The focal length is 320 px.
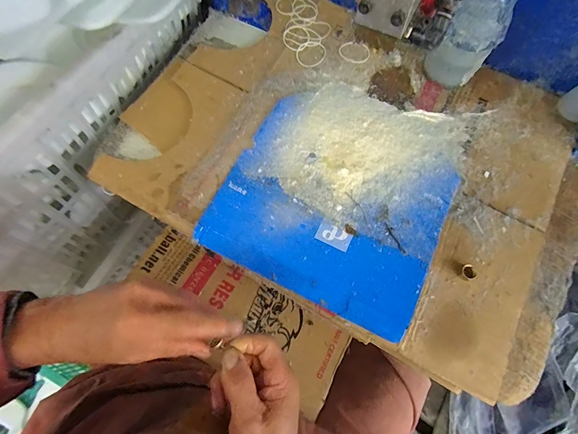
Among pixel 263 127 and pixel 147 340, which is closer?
pixel 147 340

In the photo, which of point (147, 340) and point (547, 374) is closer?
point (147, 340)

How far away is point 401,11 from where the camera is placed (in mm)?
202

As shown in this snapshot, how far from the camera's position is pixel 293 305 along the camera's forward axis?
0.507 metres

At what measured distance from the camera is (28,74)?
40.8cm

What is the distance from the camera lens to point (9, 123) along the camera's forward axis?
1.227 ft

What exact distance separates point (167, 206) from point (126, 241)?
1.083 ft

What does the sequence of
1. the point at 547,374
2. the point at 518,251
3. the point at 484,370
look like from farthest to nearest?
the point at 547,374 > the point at 518,251 > the point at 484,370

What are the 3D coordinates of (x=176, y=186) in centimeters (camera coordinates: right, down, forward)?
(-15.9, -4.3, 45.2)

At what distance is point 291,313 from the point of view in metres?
0.502

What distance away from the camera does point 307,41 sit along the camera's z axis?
543mm

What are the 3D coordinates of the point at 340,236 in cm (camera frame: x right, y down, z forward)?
(7.0, 2.6, 43.4)

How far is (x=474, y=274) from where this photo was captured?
0.412 metres

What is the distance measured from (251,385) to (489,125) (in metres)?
0.502

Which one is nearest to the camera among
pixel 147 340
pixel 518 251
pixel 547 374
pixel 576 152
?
pixel 147 340

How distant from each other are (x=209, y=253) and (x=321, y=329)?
21.7 centimetres

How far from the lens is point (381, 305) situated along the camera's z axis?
40.4 cm

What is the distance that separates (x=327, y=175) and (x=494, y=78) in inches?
13.40

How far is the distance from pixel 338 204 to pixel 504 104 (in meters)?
0.326

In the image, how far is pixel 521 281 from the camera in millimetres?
423

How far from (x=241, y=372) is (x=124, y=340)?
0.100 m

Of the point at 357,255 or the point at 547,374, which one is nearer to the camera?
the point at 357,255

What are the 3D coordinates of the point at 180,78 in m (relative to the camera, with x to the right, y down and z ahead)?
(-0.174, -0.222, 0.515)
